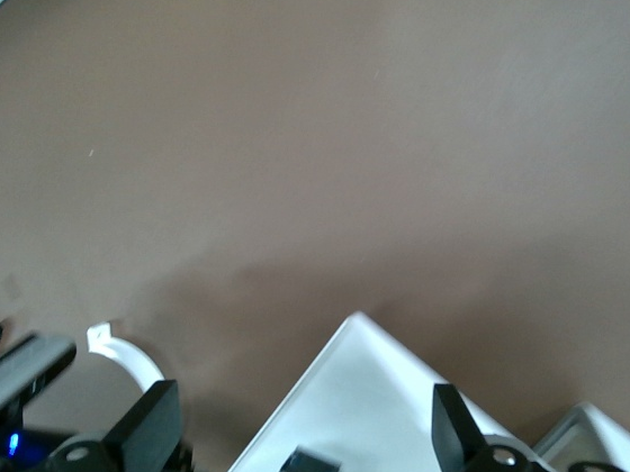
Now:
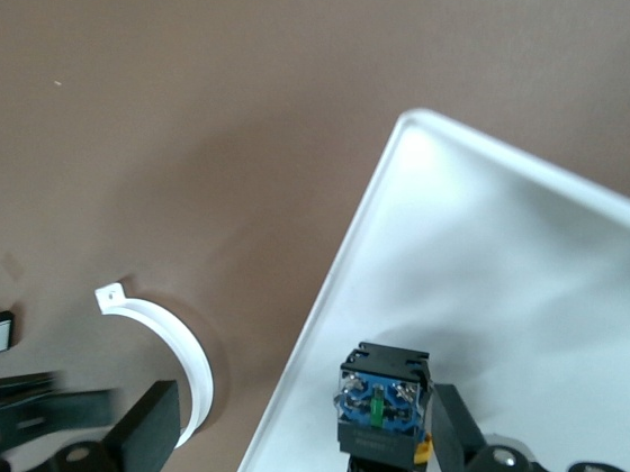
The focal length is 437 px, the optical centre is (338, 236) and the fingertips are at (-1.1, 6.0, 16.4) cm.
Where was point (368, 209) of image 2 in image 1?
[319, 361]
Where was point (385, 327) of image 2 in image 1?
[314, 439]
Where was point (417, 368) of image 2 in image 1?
out of view
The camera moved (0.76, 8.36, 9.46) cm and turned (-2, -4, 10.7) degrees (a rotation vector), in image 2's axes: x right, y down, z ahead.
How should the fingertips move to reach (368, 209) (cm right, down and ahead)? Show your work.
Same point in image 1: (319, 361)
Lens distortion: small
With the camera's turn undone = (319, 361) rotated by (2, 4, -10.7) degrees = (371, 343)
Shift in y = 343 - 209 = 134 px
Pixels from centre = 343 - 236 = 107 px
Depth = (focal length * move down - pixels from centre * move ahead) / shift = (437 * 8.36 - 107 * 9.46) / 134 = (3653.32 - 1012.22) / 134 = 2641.1 / 134 = 19.7 cm
Right of the camera = (x - centre x) * depth / focal length = (368 - 338) * 19.7 / 437 = 1.4 cm
Down from the camera = (y - centre y) * depth / focal length = (209 - 236) * 19.7 / 437 = -1.2 cm
From the fingertips = (right, down, depth) - fingertips = (1.4, -1.2, 19.7) - (-1.1, 6.0, 16.4) = (2.5, -7.2, 3.3) cm
If I closed now, would that point be between the fingertips? no
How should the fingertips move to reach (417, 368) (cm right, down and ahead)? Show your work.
Same point in image 1: out of view, so can't triangulate
Depth ≈ 19.0 cm
Right of the camera = (x - centre x) * depth / focal length = (417 - 338) * 19.0 / 437 = 3.4 cm
Down from the camera = (y - centre y) * depth / focal length = (368 - 236) * 19.0 / 437 = 5.7 cm
From the fingertips = (right, down, depth) - fingertips = (3.4, 5.7, 19.0) - (-1.1, 6.0, 16.4) = (4.5, -0.3, 2.6) cm
If I closed now, would that point be between the fingertips? no
